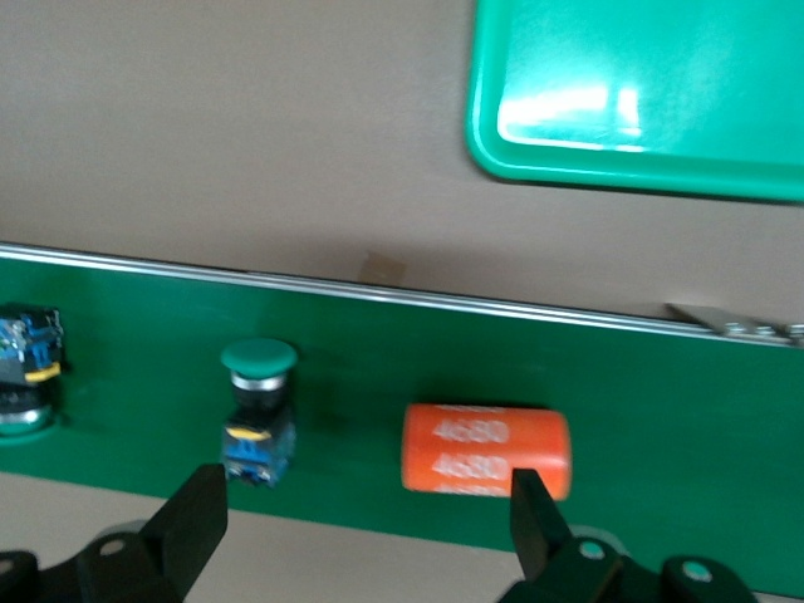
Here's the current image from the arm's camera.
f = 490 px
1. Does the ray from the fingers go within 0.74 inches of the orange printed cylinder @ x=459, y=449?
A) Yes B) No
B
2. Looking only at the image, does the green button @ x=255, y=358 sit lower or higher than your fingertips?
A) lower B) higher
B
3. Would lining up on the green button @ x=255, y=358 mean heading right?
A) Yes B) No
B
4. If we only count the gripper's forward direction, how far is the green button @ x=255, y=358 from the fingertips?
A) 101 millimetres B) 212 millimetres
A
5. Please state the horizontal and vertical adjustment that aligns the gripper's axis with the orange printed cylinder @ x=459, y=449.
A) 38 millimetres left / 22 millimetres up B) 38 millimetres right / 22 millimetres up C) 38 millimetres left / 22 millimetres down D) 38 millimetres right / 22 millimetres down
D
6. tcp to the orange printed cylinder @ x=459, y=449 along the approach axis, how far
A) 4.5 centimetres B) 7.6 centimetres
B
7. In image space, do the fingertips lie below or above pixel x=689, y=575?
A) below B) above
B
